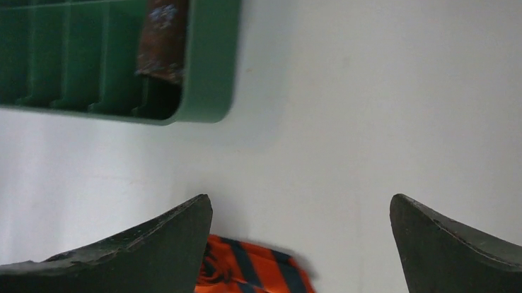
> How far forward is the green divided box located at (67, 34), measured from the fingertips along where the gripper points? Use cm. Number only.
23.1
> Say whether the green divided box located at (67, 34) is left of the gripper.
yes
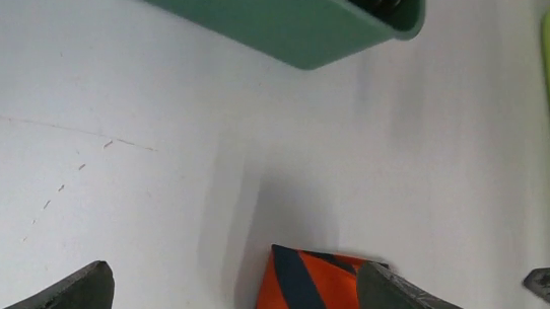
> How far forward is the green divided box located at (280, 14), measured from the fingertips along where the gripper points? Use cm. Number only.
16.1
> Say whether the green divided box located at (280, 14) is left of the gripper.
no
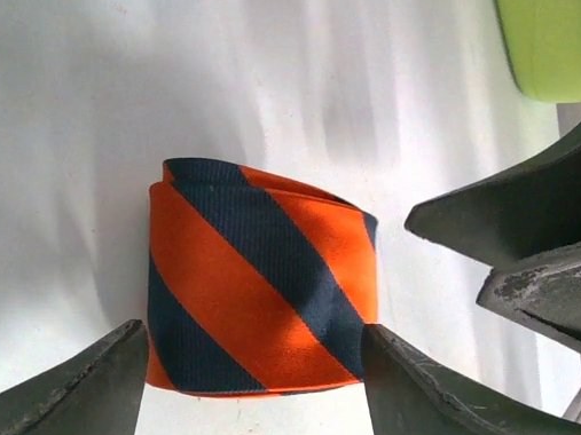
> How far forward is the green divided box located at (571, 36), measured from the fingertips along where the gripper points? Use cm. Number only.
33.2
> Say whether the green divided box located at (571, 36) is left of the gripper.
no
